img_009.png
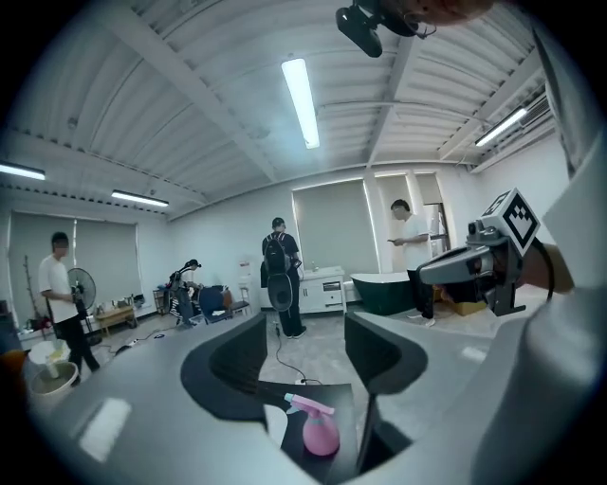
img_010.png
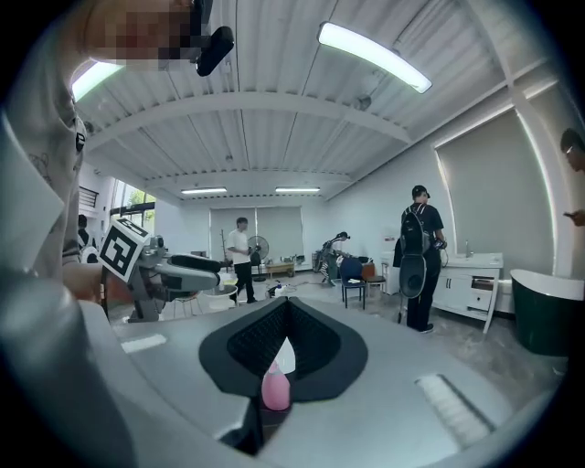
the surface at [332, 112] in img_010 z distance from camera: 1.32 metres
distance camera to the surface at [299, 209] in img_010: 5.07 metres
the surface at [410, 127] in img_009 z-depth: 1.57 metres
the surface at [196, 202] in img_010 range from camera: 4.41 metres
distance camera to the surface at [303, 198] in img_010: 5.05 metres
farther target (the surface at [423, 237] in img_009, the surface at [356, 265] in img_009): the surface at [356, 265] in img_009
